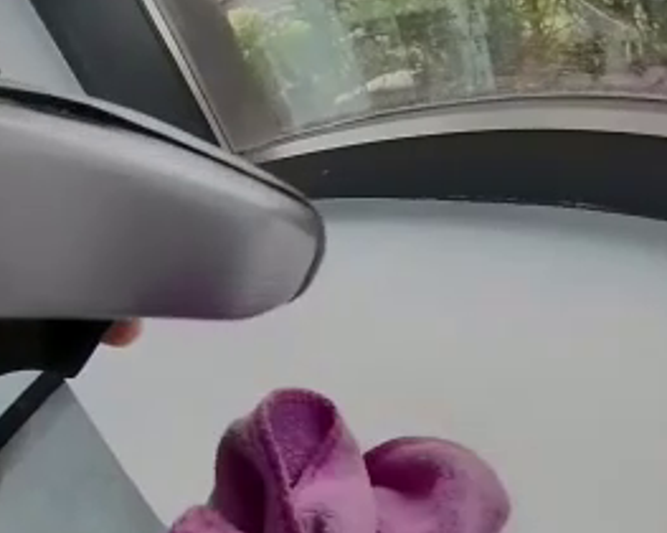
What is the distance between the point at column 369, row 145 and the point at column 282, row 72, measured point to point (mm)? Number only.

212

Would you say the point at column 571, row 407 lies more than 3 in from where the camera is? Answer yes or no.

Yes.

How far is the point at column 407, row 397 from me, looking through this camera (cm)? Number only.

16.0

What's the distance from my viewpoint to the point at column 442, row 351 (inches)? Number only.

6.9

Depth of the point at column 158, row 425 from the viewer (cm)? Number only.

20.5

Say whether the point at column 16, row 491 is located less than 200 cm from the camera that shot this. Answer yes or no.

Yes.

